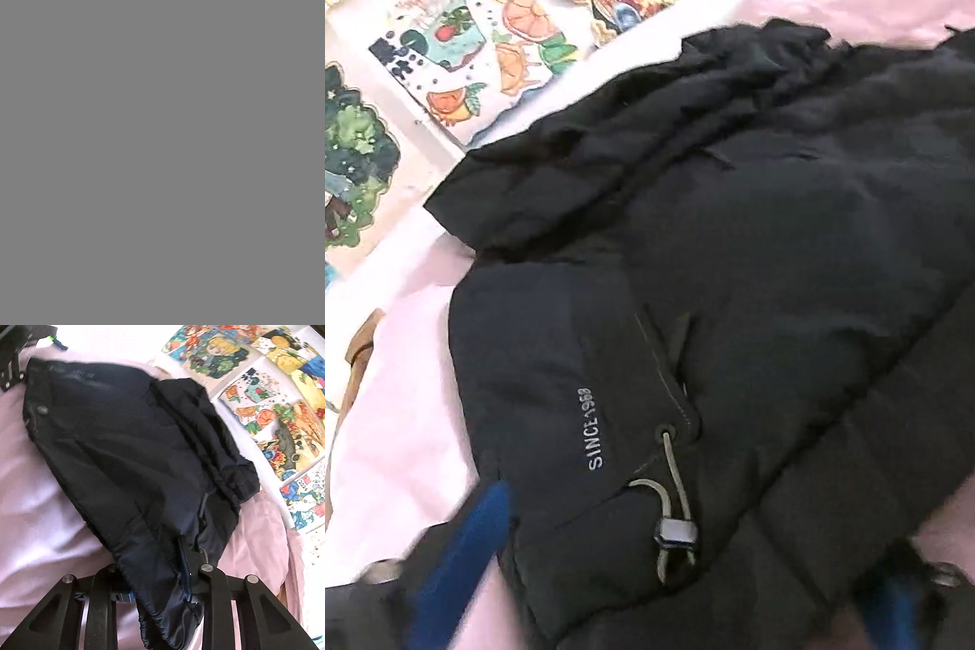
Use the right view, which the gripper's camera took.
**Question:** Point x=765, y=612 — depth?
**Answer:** 9.6 centimeters

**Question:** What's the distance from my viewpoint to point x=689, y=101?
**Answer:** 37.2 centimeters

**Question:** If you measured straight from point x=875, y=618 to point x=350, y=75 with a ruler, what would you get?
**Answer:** 86.7 centimeters

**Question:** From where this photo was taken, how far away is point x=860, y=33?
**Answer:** 39.5 centimeters

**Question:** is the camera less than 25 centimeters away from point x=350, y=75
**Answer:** nope

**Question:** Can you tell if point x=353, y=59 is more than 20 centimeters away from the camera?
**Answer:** yep

